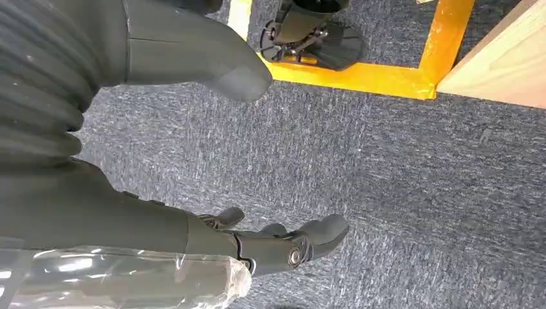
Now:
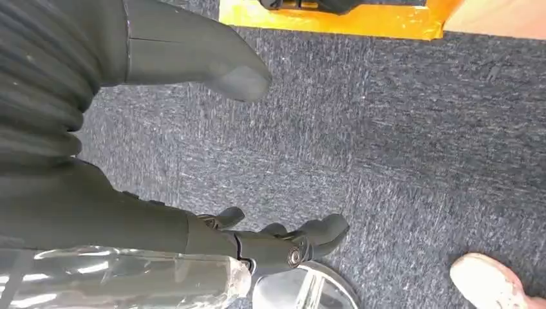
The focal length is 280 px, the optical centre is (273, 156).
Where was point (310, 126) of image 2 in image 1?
[306, 175]
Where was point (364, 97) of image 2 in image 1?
[360, 150]
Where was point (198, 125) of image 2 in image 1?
[196, 167]
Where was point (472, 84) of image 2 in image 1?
[465, 144]
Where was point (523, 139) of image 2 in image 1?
[518, 201]
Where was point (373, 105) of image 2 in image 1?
[368, 158]
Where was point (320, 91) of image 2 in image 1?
[317, 142]
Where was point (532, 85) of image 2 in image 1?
[524, 148]
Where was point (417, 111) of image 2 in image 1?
[412, 166]
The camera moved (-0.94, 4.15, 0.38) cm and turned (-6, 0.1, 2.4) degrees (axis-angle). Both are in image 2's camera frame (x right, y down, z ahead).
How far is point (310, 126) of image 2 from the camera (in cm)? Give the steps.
Match in image 1: (306, 175)
Lens distortion: small
Corrected for the turn = (306, 175) rotated by (6, -0.1, -2.4) degrees = (306, 144)
Disparity in y = 144 − 126 = 18 px
Pixels from centre = 144 − 156 = -12 px
Depth = (focal length × move down − pixels from centre × move ahead) ÷ disparity = (280 × 4.15 − (-12) × 0.38) ÷ 18 = (1162 − (-4.56)) ÷ 18 = 1166.56 ÷ 18 = 64.8 cm
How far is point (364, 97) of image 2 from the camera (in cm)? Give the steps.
Match in image 1: (360, 150)
Lens distortion: small
Corrected for the turn = (360, 150) rotated by (6, -0.1, -2.4) degrees = (359, 117)
Disparity in y = 117 − 97 = 20 px
Pixels from centre = 117 − 156 = -39 px
Depth = (focal length × move down − pixels from centre × move ahead) ÷ disparity = (280 × 4.15 − (-39) × 0.38) ÷ 20 = (1162 − (-14.82)) ÷ 20 = 1176.82 ÷ 20 = 58.8 cm
